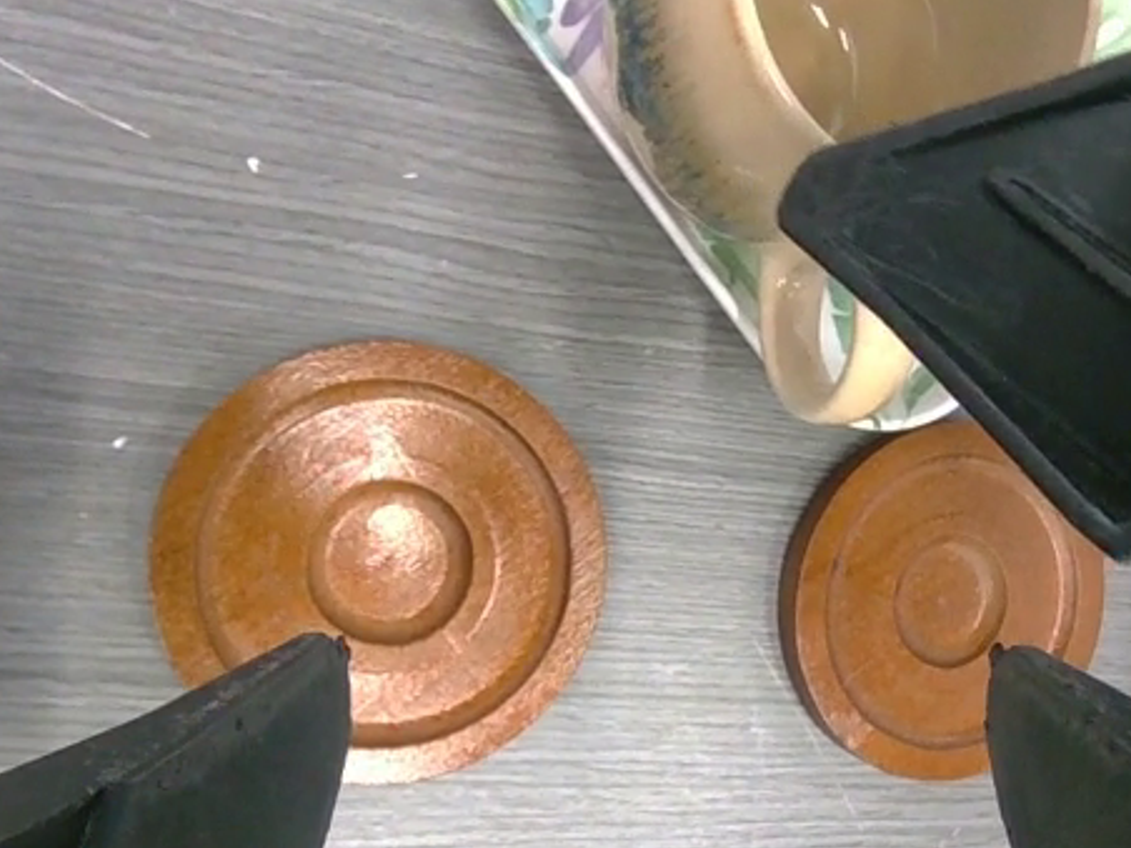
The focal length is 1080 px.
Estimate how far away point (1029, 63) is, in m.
0.27
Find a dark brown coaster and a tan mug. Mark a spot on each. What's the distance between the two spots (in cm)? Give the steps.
Dark brown coaster: pixel (376, 516), depth: about 26.5 cm
Tan mug: pixel (796, 36), depth: about 29.2 cm
Gap in the image plane: about 16.8 cm
Depth gap = 29.2 - 26.5 = 2.7 cm
Distance = sqrt(gap in the image plane^2 + depth gap^2) = sqrt(16.8^2 + 2.7^2) = 17.0 cm
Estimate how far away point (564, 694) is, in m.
0.29
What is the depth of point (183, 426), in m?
0.26
